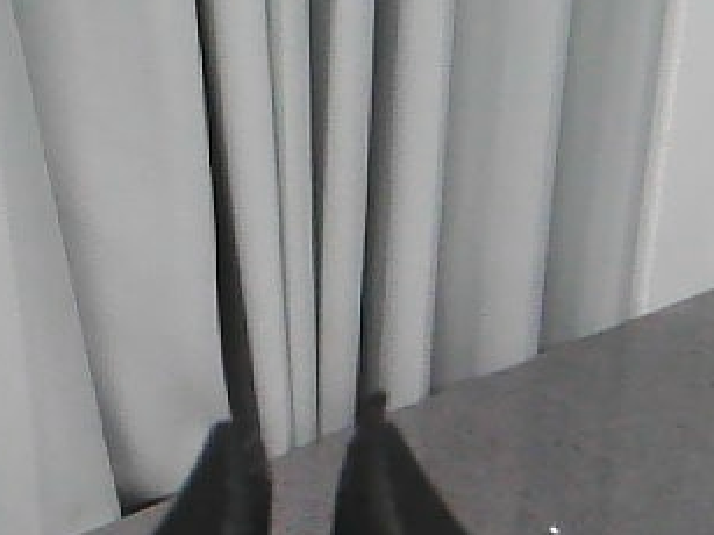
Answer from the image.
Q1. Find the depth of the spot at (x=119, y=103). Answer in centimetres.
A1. 64.8 cm

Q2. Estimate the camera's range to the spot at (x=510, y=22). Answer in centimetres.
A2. 80.0 cm

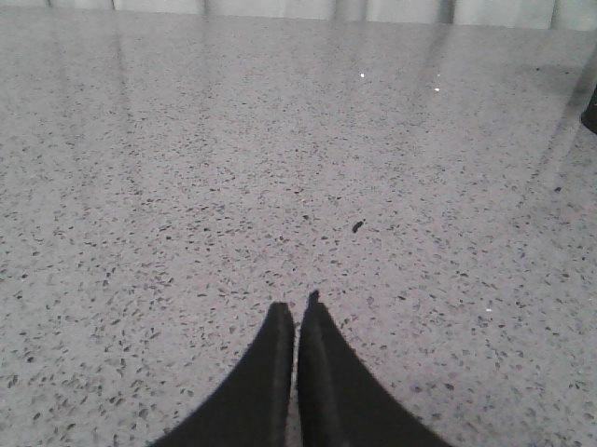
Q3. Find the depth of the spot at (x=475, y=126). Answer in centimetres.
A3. 33.4 cm

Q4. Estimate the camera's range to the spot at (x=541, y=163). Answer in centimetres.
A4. 29.1 cm

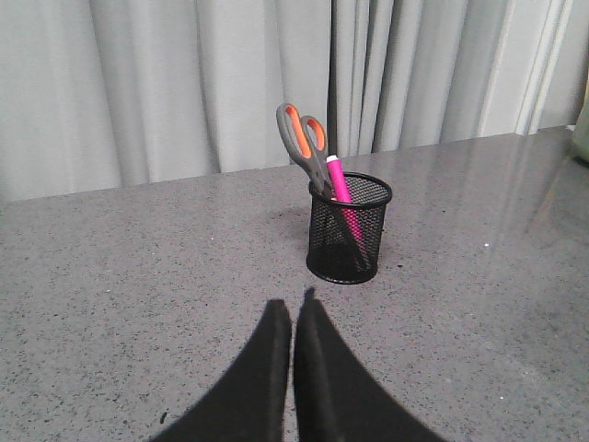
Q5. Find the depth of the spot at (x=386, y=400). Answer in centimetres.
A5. 7.2 cm

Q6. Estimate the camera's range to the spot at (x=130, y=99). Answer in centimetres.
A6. 64.6 cm

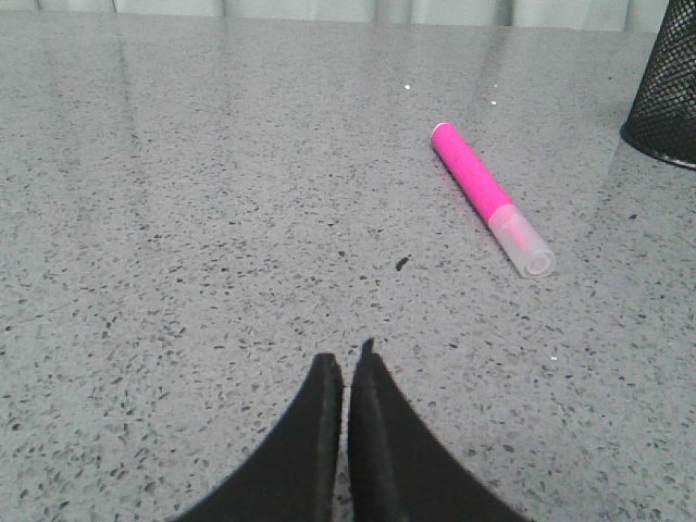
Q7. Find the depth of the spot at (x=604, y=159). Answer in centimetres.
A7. 32.4 cm

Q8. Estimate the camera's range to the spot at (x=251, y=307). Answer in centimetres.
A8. 19.9 cm

